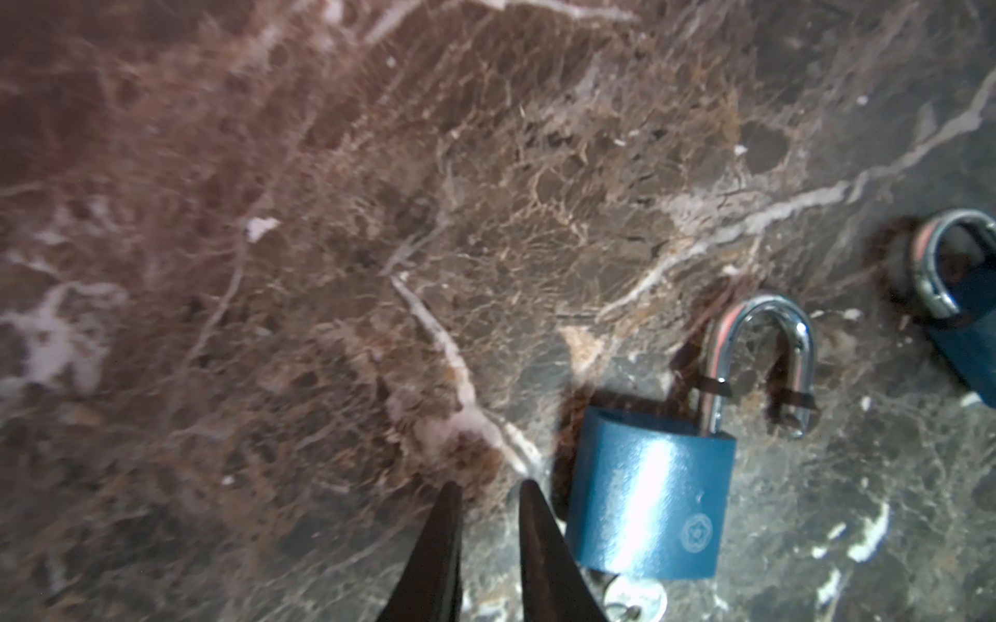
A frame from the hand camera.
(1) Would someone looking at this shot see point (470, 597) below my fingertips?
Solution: yes
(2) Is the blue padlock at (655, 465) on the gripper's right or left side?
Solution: right
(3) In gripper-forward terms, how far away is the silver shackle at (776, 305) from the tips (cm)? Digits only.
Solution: 3
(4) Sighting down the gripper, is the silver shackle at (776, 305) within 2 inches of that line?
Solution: no
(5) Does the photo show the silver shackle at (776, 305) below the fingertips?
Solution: no
